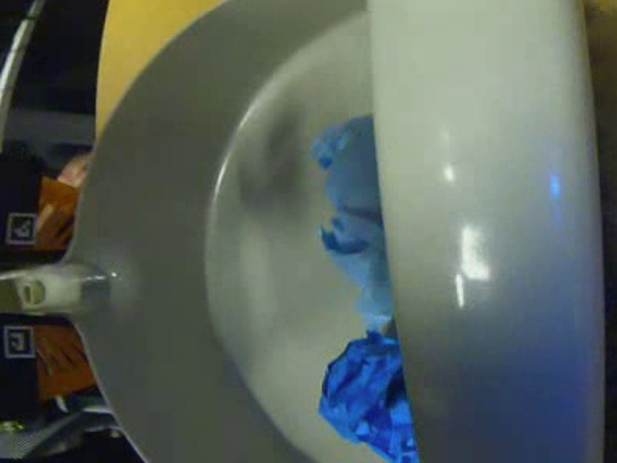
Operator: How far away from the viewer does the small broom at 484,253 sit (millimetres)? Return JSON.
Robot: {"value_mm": 74}
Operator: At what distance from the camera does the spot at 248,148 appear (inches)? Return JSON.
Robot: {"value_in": 9.3}
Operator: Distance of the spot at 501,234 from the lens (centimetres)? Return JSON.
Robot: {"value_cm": 7.3}
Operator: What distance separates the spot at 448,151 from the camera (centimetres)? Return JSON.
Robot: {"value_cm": 7.6}
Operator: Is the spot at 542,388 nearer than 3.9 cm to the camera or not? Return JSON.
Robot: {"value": false}
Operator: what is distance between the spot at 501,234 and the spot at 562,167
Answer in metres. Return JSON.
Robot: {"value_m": 0.016}
